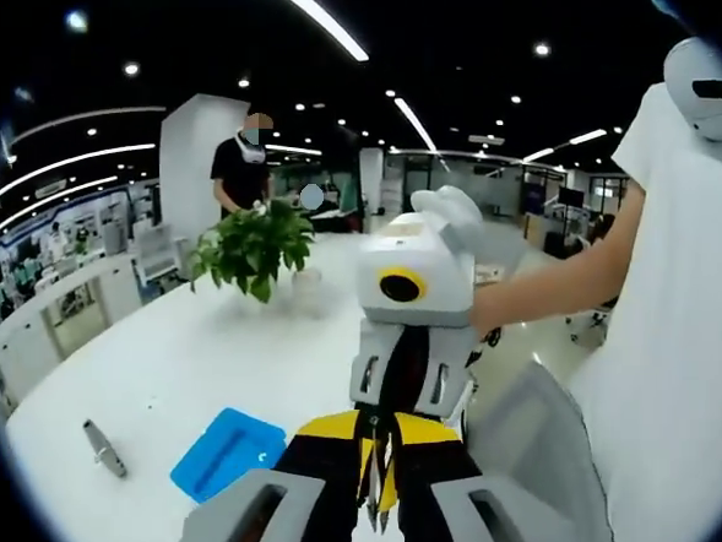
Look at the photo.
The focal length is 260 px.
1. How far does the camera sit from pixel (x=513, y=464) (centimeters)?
22.2 centimeters
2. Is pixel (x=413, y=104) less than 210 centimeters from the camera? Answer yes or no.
no
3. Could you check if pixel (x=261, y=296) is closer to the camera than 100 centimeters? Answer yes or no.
yes
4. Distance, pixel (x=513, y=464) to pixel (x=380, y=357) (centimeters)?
27.0 centimeters
